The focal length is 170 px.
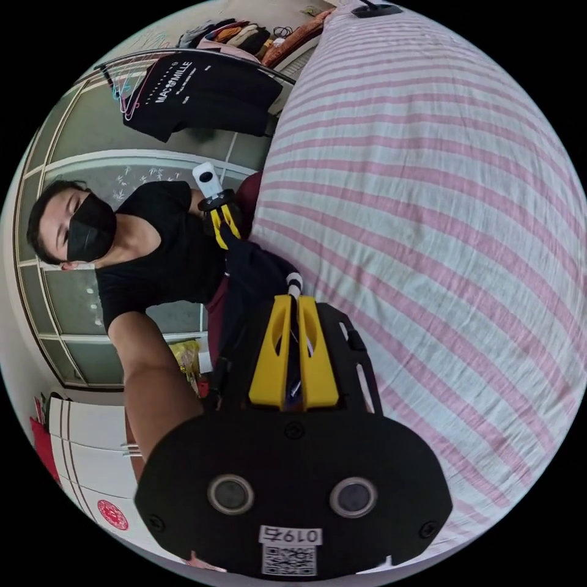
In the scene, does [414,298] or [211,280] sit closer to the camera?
[414,298]

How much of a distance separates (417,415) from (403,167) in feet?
0.748

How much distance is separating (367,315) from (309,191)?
0.187 metres

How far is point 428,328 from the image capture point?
11.1cm

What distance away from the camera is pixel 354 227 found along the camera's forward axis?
0.167 meters

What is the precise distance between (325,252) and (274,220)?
142 millimetres

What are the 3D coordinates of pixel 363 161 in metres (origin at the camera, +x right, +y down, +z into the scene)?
(0.077, -0.153, 0.149)

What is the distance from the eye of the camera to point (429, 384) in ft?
0.344

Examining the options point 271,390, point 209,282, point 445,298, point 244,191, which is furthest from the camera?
point 209,282

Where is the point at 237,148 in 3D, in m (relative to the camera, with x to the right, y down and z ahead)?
(-0.578, -1.493, 1.276)

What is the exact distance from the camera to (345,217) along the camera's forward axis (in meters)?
0.175

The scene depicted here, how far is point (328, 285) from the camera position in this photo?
199 mm

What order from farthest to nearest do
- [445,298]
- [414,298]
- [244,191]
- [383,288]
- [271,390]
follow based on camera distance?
[244,191] > [383,288] > [414,298] > [445,298] > [271,390]

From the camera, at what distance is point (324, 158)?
192 mm

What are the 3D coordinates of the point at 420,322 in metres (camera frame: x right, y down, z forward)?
(0.103, 0.021, 0.117)

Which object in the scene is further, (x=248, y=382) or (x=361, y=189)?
(x=361, y=189)

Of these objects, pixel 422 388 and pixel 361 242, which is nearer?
pixel 422 388

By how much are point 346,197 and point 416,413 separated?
232 millimetres

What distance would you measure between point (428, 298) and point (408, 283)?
2.1 centimetres

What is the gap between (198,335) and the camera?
2.377 meters

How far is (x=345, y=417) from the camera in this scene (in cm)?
4.7

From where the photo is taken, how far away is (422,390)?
0.358 feet

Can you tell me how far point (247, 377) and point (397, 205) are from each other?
6.88 inches
